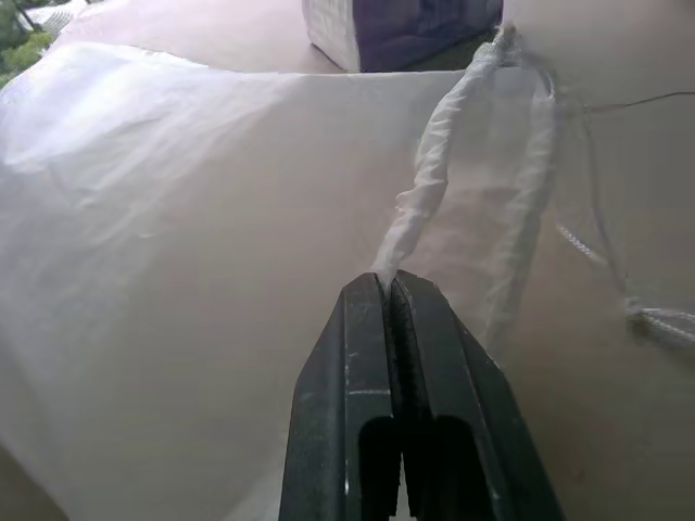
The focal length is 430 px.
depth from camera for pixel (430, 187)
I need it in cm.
Its depth is about 10.3 centimeters.
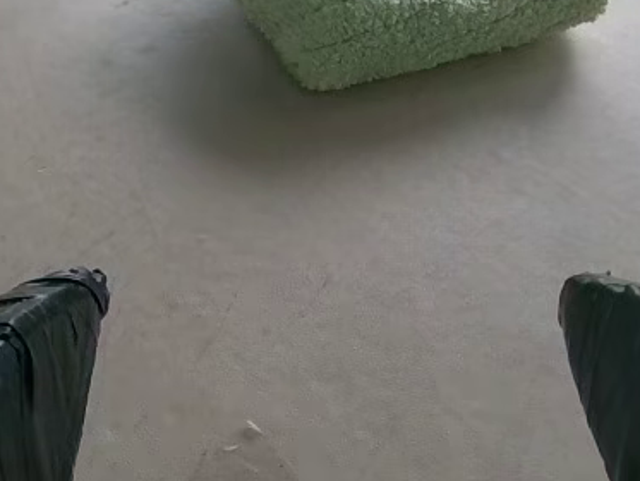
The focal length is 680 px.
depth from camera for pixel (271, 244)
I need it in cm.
Its depth is about 20.8 centimeters.
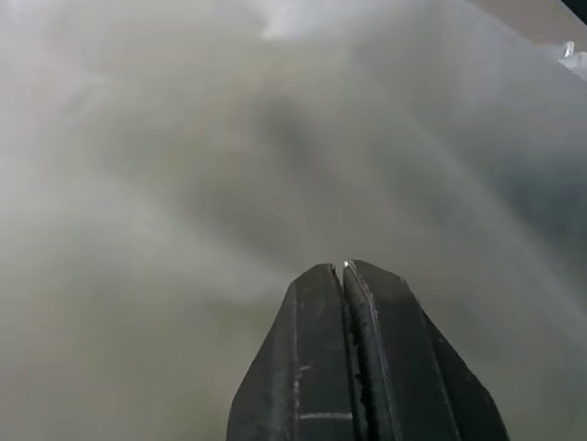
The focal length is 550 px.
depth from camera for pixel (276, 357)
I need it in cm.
Its depth is about 7.0 centimeters.
